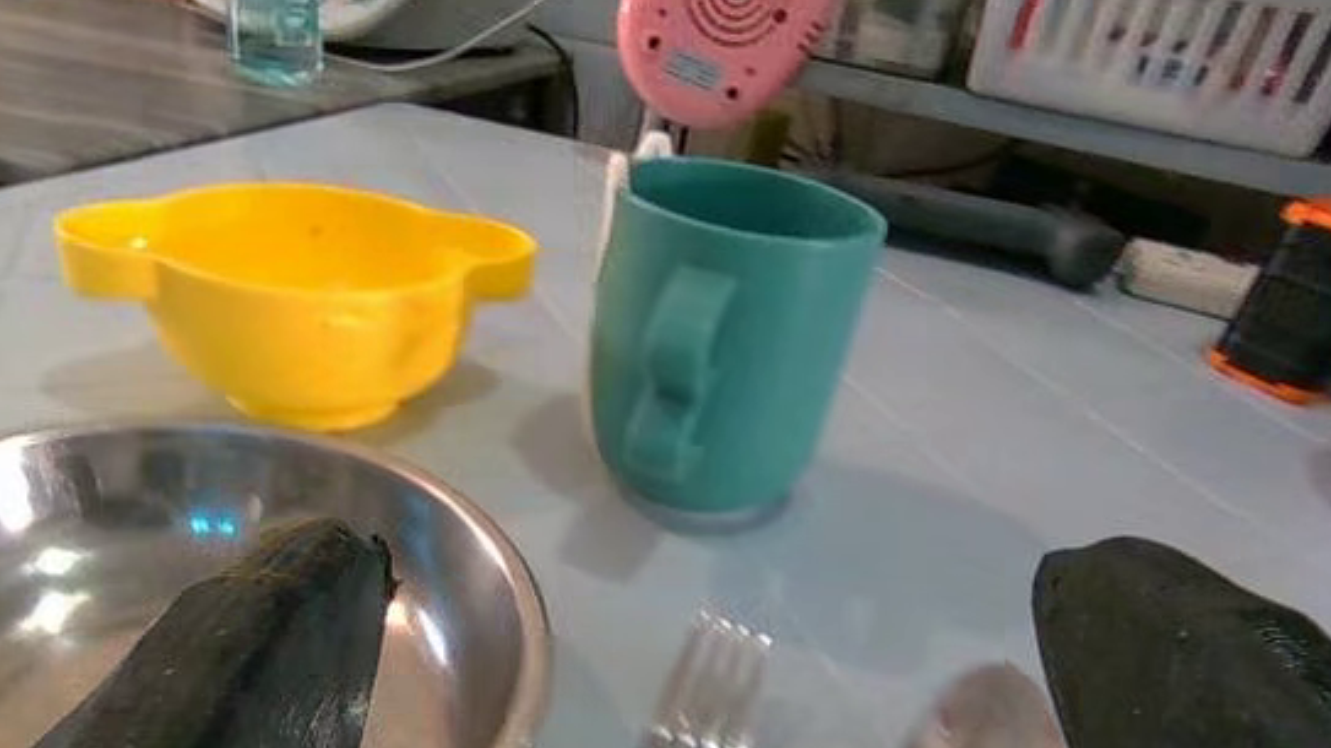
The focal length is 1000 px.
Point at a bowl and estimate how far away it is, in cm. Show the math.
Location: (314, 302)
Opposite edges: (61, 265), (463, 332)
Apparent size = sqrt((463 - 61)^2 + (332 - 265)^2) = 408 px
Real size ≈ 11.5 cm
Depth = focal length * real size / apparent size = 1000 * 11.5 / 408 = 28.2 cm
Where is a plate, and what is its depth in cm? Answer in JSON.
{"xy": [1, 567], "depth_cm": 23.2}
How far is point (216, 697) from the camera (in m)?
0.066
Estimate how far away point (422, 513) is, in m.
0.239
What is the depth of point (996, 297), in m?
0.563
